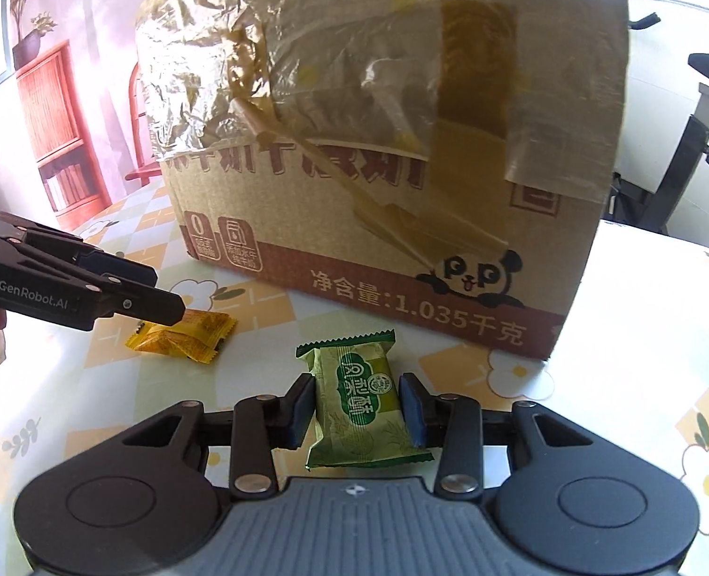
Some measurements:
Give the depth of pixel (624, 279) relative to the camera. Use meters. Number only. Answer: 0.217
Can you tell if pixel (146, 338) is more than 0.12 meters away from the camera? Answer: yep
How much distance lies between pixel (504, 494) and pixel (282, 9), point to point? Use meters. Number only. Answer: 0.184
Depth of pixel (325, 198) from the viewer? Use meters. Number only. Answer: 0.174
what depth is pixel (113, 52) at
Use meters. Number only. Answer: 0.536
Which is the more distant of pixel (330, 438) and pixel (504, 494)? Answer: pixel (330, 438)
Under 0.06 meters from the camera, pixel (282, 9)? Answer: nope
